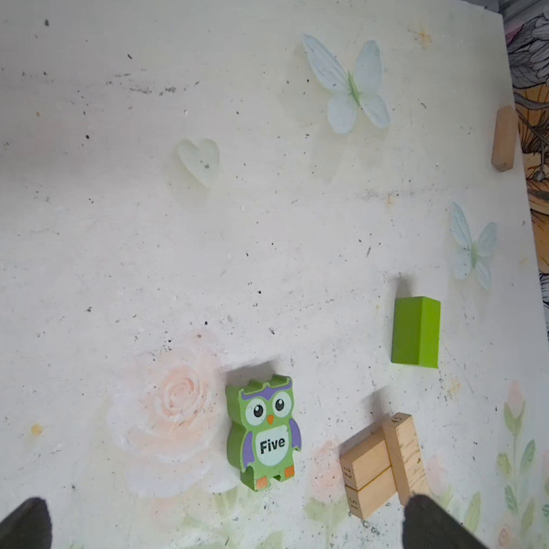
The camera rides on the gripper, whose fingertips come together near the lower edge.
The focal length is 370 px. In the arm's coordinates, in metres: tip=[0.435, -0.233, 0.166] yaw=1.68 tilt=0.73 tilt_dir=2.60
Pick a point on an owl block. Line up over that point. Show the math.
Owl block: pixel (263, 432)
Spot straight below the gripper: (109, 422)
Error right in the picture ≈ 0.103 m
Error up in the picture ≈ -0.013 m
Picture right, in the arm's axes = (cos(yaw), sin(yaw)) = (cos(1.68), sin(1.68)) = (-0.109, 0.994)
Picture up, in the arm's axes = (-sin(yaw), cos(yaw)) = (-0.994, -0.109)
Move = error right × picture right + error up × picture up = 0.103 × (-0.109, 0.994) + (-0.013) × (-0.994, -0.109) = (0.002, 0.104) m
New position = tip + move = (0.435, -0.233) + (0.002, 0.104) = (0.437, -0.129) m
Distance to move = √(0.002² + 0.104²) = 0.104 m
Lined up before moving (within 0.02 m)? 0.104 ≥ 0.02, so no
